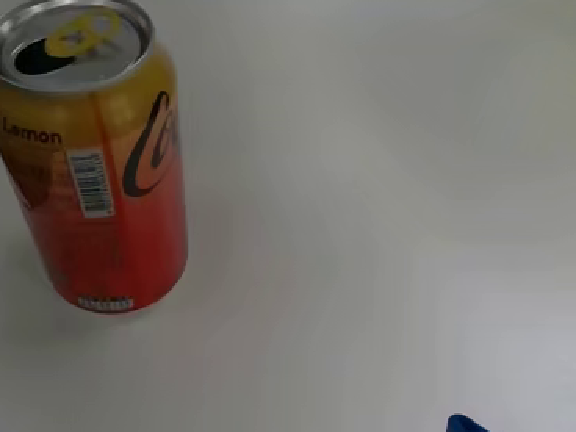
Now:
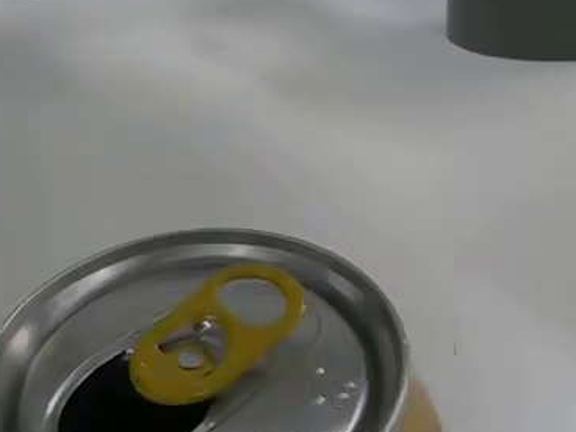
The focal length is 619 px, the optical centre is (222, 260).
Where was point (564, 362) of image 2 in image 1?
[360, 119]
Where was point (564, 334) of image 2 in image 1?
[371, 102]
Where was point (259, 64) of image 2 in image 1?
out of view
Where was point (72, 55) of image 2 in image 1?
out of view
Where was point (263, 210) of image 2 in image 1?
out of view
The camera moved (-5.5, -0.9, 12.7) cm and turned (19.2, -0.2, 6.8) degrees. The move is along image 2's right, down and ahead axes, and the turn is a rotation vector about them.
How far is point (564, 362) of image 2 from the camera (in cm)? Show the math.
Match in image 1: (360, 119)
Lens distortion: small
Without the rotation = (360, 119) rotated by (-19.2, 0.2, -6.8) degrees = (354, 313)
Shift in x = 354 - 564 = -210 px
Pixels from centre = 354 - 222 = 132 px
Depth = (focal length * move right - pixels from centre * move ahead) / shift = (619 * (-5.5) - 132 * 12.7) / (-210) = (-3404.5 - 1676.4) / (-210) = -5080.9 / (-210) = 24.2 cm
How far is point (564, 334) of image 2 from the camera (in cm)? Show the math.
Match in image 1: (371, 102)
Lens distortion: small
Without the rotation = (371, 102) rotated by (-19.2, 0.2, -6.8) degrees = (362, 296)
Shift in x = 362 - 564 = -202 px
Pixels from centre = 362 - 222 = 140 px
Depth = (focal length * move right - pixels from centre * move ahead) / shift = (619 * (-5.5) - 140 * 12.7) / (-202) = (-3404.5 - 1778) / (-202) = -5182.5 / (-202) = 25.7 cm
